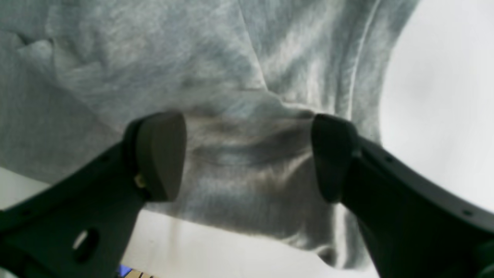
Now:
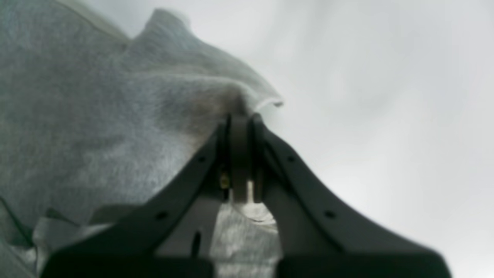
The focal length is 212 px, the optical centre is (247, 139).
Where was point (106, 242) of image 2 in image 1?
on the gripper
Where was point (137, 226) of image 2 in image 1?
on the gripper
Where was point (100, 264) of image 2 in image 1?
on the gripper
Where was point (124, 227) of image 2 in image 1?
on the gripper
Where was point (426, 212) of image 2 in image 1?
out of view
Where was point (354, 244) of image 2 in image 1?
on the gripper
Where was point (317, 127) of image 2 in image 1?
out of view
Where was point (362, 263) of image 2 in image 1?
on the gripper
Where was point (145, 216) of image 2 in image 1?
on the gripper
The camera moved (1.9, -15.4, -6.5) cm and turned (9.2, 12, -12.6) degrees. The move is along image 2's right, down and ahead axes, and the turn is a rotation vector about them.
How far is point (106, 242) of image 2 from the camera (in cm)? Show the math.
In image 1: it moves with the camera, so can't triangulate
Estimated depth ≈ 5.0 cm
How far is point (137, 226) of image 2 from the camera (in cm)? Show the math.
In image 1: it moves with the camera, so can't triangulate
Estimated depth ≈ 5.5 cm
